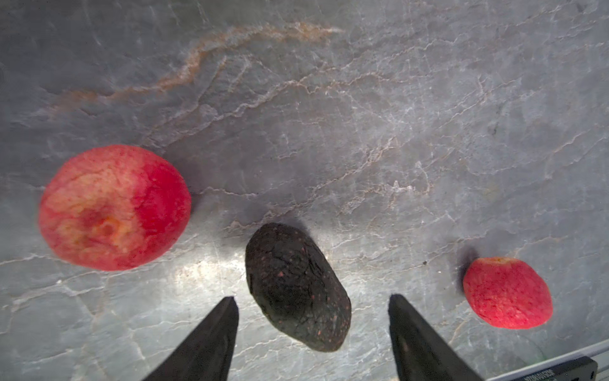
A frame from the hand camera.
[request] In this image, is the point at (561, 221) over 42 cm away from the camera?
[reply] No.
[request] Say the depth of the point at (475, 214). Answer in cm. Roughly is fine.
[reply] Approximately 20 cm.
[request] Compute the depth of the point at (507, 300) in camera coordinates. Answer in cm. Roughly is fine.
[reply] Approximately 16 cm.
